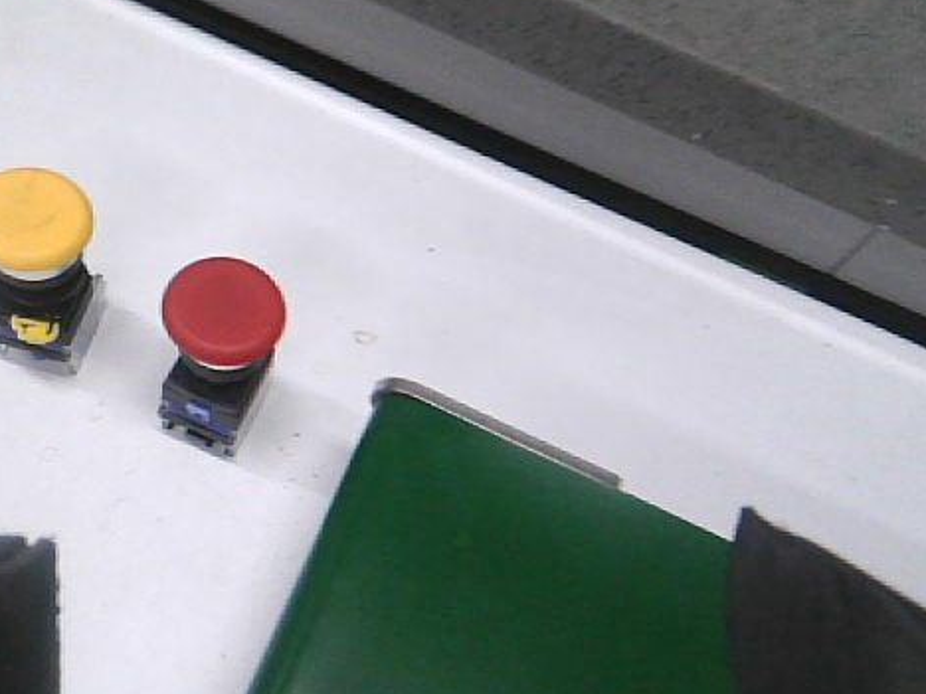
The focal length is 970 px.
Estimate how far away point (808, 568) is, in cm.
9.2
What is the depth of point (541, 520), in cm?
29.1
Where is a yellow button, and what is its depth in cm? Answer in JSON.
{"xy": [26, 218], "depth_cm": 29.6}
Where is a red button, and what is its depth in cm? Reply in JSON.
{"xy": [224, 313], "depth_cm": 29.4}
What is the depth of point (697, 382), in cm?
40.9
